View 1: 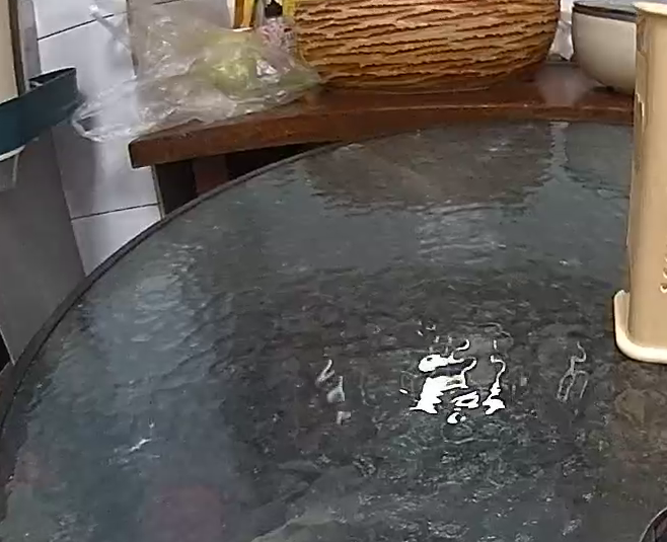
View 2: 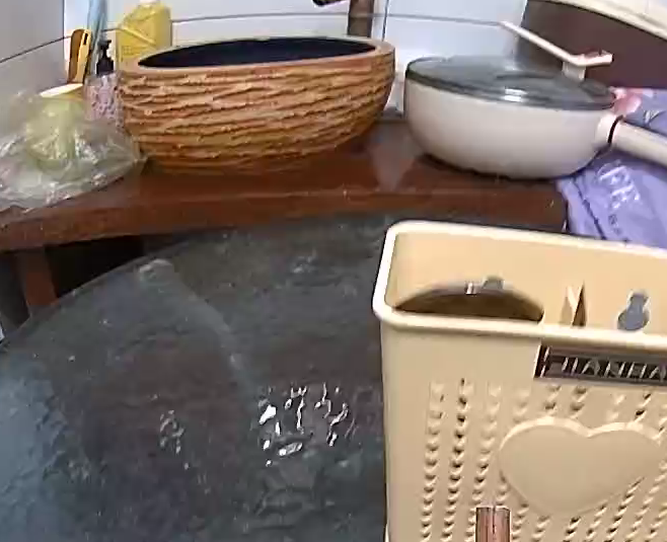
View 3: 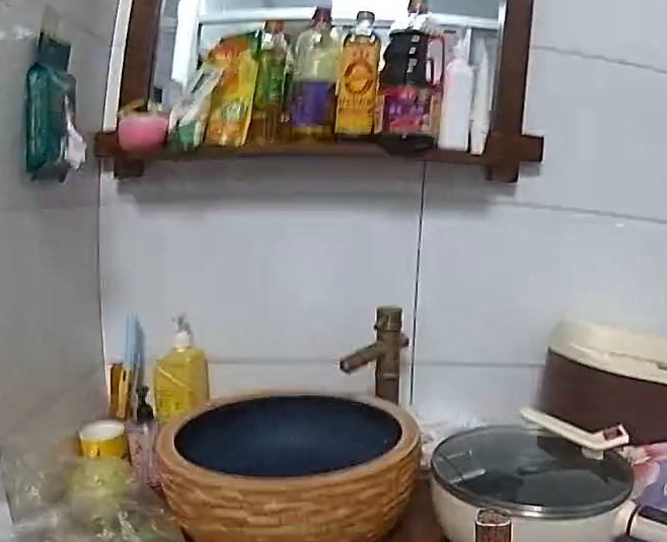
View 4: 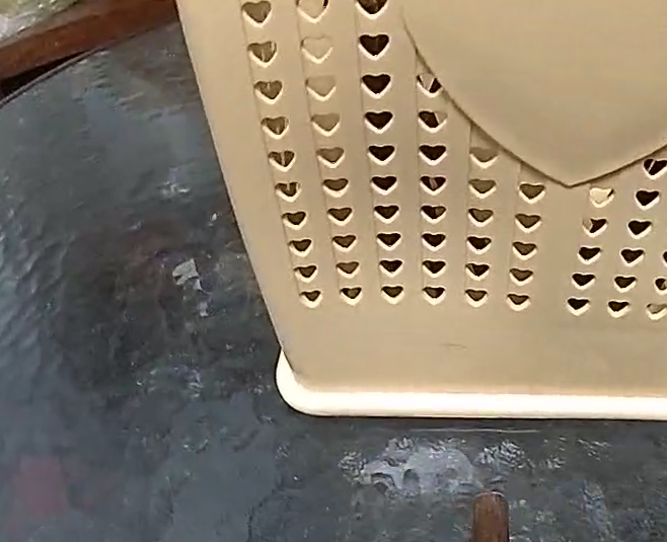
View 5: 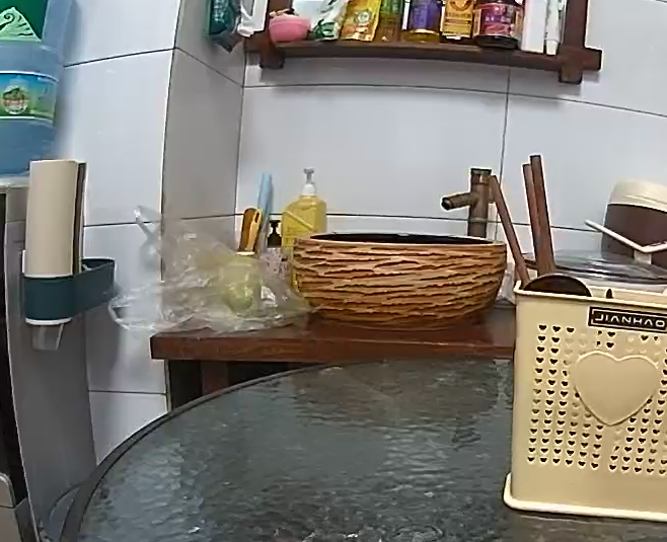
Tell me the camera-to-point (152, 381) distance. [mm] 1079 millimeters
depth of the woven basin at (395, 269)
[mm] 970 millimeters
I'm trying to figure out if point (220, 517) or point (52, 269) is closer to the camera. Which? point (220, 517)
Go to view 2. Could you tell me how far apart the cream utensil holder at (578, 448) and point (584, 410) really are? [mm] 16 millimeters
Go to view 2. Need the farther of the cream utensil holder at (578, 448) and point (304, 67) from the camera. point (304, 67)
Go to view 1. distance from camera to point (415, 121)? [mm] 754 millimeters
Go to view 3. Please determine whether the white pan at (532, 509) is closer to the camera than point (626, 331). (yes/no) yes
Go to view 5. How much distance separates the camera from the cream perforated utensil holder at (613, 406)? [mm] 370 millimeters
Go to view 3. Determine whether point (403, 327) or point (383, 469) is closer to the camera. point (383, 469)
